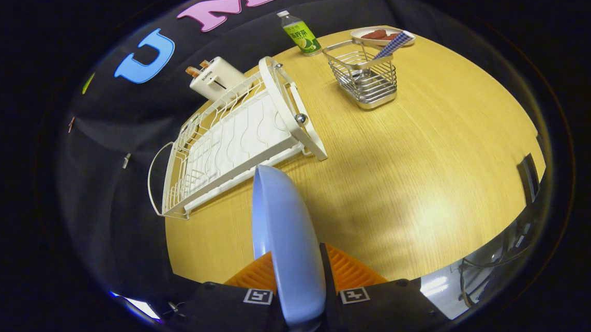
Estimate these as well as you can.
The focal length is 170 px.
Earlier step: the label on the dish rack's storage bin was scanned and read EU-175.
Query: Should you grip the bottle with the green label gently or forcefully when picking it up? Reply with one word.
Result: Gently
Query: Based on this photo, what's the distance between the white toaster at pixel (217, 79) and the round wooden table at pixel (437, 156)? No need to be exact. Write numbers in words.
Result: Fifty centimetres
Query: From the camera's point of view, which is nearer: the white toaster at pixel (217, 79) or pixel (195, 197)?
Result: Pixel (195, 197)
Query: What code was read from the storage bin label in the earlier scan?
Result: EU-175
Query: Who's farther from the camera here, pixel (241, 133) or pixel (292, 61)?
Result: Pixel (292, 61)
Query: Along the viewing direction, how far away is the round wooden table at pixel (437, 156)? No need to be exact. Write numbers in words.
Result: Sixteen centimetres
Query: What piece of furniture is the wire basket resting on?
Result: A wooden table
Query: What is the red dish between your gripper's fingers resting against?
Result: The dish is blue, not red.
